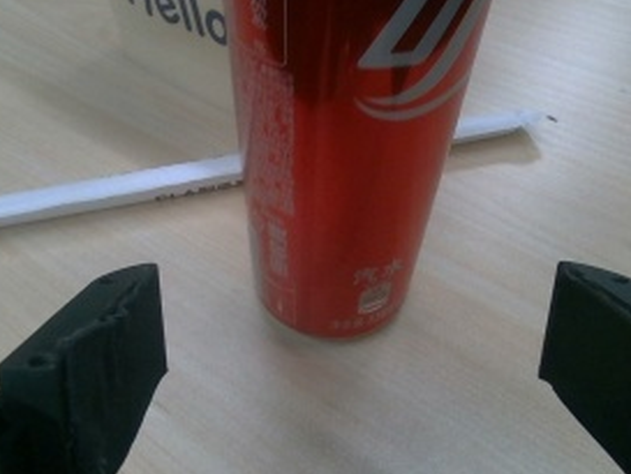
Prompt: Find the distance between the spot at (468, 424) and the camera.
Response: 0.157 m

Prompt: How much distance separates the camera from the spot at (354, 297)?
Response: 0.153 m

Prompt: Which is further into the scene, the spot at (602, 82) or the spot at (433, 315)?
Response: The spot at (602, 82)

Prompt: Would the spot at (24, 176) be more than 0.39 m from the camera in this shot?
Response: No

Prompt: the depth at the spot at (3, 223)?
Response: 0.200 m

